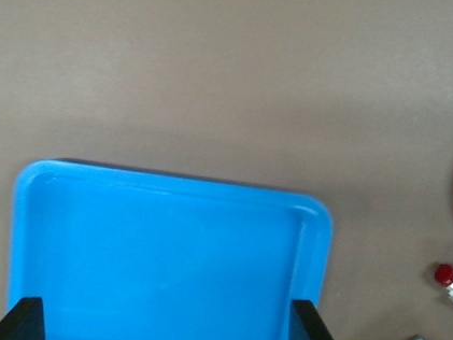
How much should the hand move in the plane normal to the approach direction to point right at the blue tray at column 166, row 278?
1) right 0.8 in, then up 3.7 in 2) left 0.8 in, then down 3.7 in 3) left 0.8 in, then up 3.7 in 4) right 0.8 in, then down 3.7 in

2) left 0.8 in, then down 3.7 in

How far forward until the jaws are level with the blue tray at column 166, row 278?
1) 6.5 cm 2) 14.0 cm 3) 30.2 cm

3) 30.2 cm

